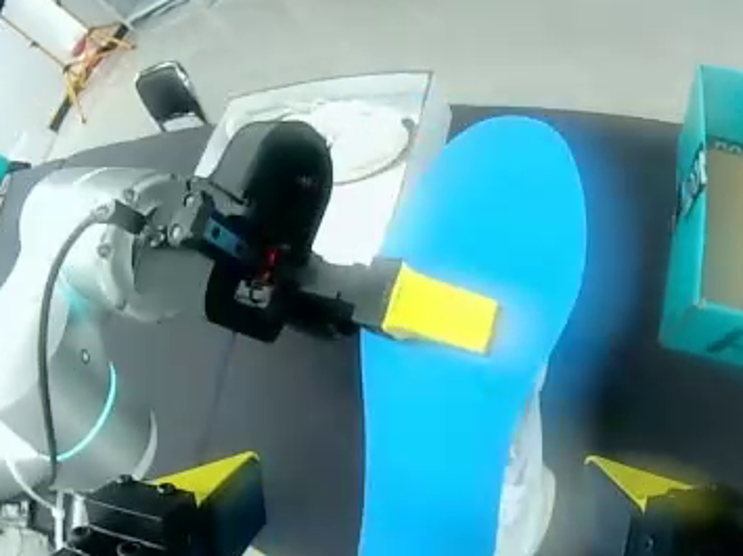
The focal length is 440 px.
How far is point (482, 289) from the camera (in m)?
0.178
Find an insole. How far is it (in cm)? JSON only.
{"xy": [490, 220], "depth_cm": 18.8}
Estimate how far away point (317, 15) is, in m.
2.076
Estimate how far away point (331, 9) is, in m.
2.053
